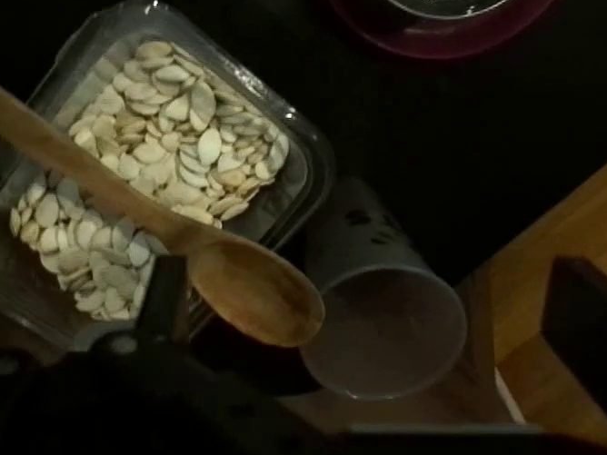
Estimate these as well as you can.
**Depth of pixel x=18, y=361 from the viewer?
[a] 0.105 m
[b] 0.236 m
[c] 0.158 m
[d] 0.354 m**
[a]

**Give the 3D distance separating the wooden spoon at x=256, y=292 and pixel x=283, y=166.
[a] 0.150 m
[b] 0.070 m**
[b]

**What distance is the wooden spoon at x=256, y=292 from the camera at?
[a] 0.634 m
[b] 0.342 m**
[b]

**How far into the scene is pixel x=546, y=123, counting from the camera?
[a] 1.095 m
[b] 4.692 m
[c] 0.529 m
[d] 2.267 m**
[c]

